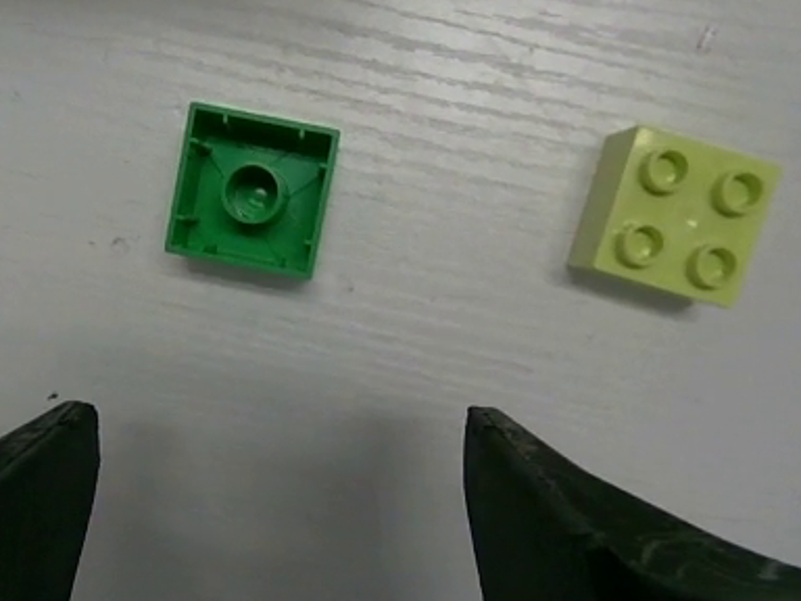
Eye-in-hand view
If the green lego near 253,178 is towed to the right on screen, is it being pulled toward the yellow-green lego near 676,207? Yes
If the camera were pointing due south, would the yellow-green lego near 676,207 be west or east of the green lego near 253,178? West
